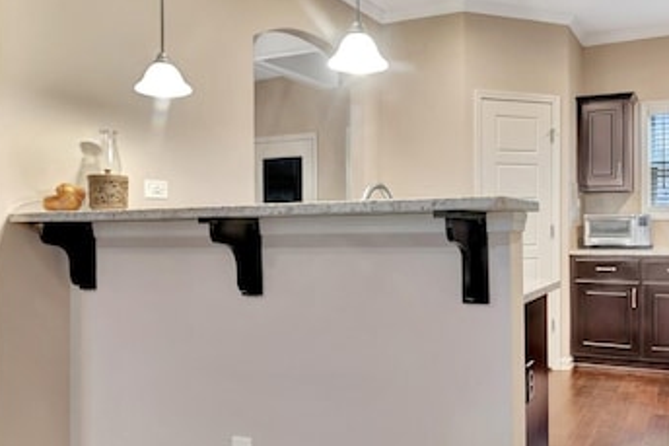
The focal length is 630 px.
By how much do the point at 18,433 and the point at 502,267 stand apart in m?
1.94

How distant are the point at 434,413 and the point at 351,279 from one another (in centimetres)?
48

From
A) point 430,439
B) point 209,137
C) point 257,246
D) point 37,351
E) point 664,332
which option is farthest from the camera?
point 664,332

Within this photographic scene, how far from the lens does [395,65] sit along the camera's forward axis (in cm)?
514

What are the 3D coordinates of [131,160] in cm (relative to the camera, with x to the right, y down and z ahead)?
(-91, -28, 304)

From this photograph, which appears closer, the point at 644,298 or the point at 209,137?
the point at 209,137

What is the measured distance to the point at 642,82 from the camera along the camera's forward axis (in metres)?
5.32

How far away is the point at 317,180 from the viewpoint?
676 centimetres

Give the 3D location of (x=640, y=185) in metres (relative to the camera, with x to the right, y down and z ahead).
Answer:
(2.75, -0.33, 5.33)

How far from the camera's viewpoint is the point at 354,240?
1977 mm

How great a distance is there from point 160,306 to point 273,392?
591 millimetres

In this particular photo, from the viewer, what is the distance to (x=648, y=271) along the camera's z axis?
4.69 metres

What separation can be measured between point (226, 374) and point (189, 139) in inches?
58.2

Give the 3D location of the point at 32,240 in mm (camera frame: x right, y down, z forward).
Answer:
(-1134, 70, 2592)

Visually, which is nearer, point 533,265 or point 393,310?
point 393,310

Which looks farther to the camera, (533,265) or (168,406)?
(533,265)

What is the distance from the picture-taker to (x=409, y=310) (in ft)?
6.16

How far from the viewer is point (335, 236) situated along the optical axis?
2017mm

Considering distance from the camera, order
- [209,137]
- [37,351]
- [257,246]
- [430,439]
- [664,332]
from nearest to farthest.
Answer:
[430,439]
[257,246]
[37,351]
[209,137]
[664,332]

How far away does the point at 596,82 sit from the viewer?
5.55 metres

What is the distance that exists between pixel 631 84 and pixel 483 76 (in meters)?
1.55

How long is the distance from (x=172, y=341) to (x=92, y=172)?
87 cm

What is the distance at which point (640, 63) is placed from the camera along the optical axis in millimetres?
5337
